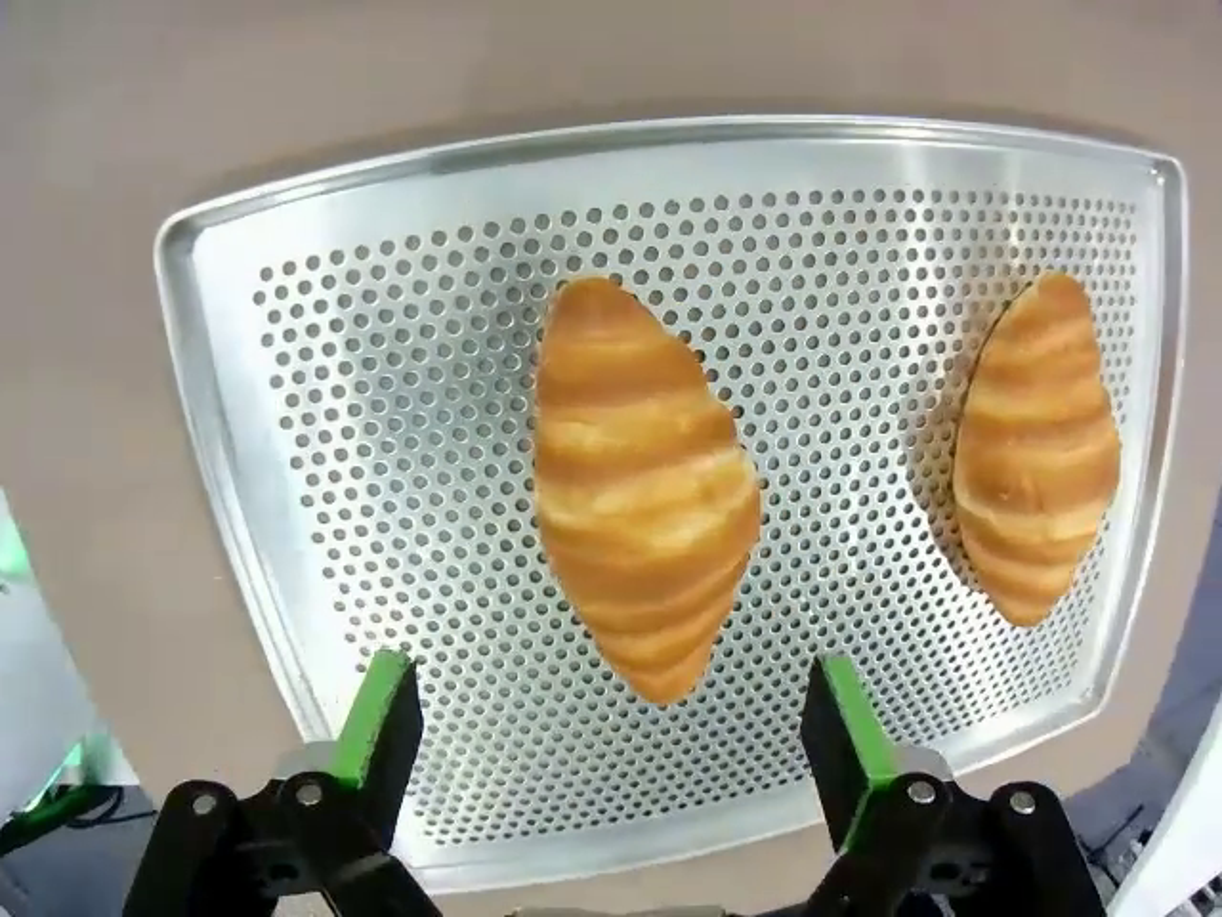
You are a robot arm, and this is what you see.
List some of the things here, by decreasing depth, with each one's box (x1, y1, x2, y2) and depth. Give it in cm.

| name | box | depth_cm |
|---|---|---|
| golden brown croissant | [953, 273, 1121, 627] | 21.3 |
| perforated metal tray | [157, 117, 1186, 890] | 20.7 |
| golden brown croissant | [535, 279, 760, 703] | 18.9 |

